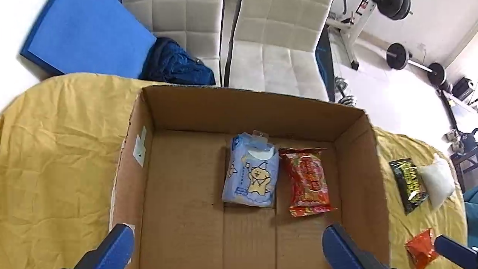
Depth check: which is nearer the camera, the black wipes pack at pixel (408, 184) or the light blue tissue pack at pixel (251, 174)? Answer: The light blue tissue pack.
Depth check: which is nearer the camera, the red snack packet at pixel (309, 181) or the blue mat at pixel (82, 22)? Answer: The red snack packet.
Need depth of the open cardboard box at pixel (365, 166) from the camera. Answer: ~0.297 m.
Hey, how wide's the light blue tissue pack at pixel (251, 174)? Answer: ~0.073 m.
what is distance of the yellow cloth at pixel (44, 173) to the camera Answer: ~0.299 m.
